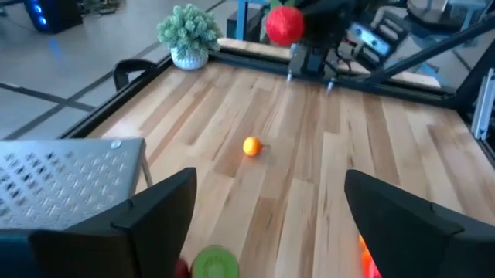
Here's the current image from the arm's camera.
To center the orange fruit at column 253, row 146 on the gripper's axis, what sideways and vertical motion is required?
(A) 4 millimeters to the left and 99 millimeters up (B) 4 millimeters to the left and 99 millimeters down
(B) 4 millimeters to the left and 99 millimeters down
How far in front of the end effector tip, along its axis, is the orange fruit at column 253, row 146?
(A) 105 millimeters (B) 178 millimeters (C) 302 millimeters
(C) 302 millimeters
